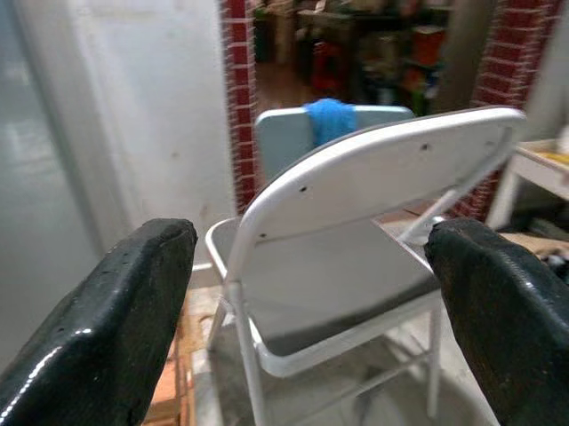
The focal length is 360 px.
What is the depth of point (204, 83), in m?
0.917
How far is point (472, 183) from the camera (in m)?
0.588
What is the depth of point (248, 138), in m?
0.997
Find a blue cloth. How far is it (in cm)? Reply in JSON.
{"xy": [332, 117], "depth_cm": 80.1}
